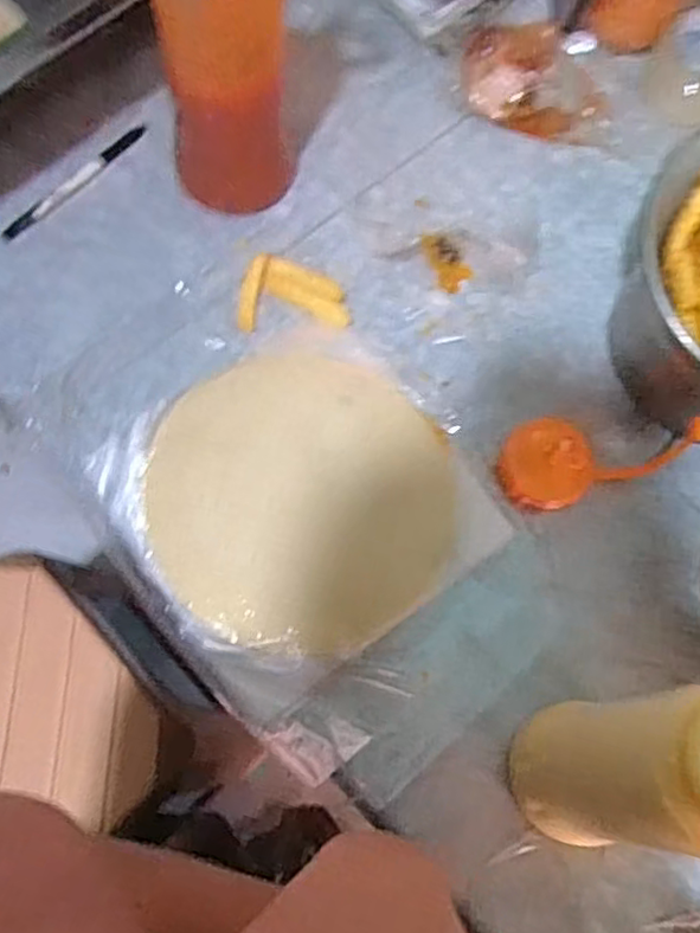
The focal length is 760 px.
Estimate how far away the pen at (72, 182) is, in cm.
55.6
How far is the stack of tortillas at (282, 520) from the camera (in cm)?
48.4
